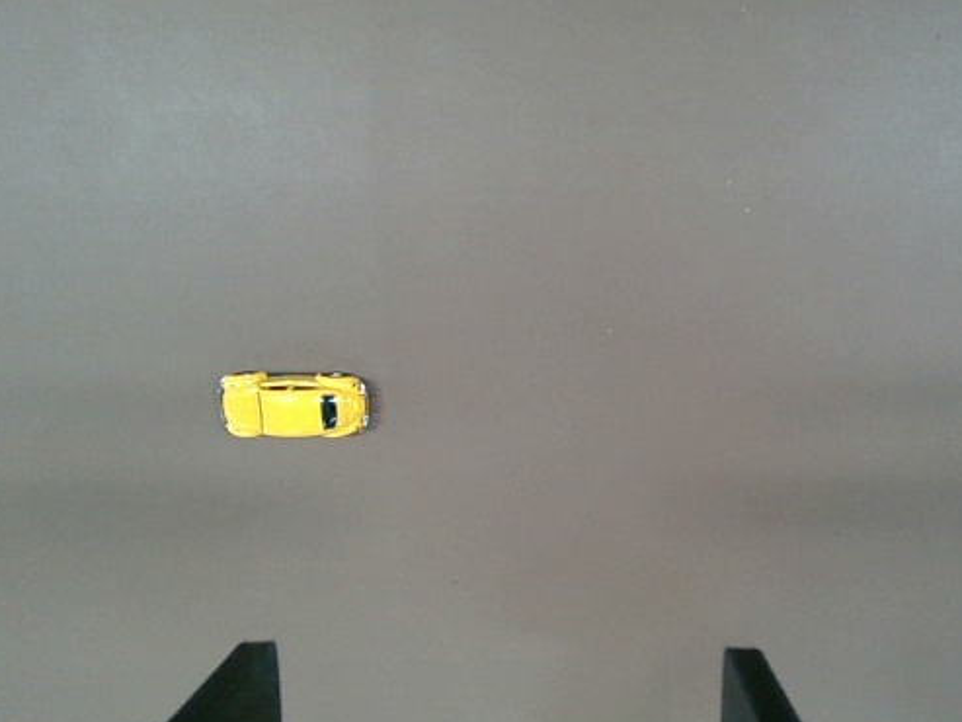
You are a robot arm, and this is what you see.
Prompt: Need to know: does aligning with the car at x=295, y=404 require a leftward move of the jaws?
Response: Yes.

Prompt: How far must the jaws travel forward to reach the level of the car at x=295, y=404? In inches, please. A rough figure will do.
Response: Roughly 15 inches.

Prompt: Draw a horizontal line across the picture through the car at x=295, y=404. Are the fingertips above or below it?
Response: Below.

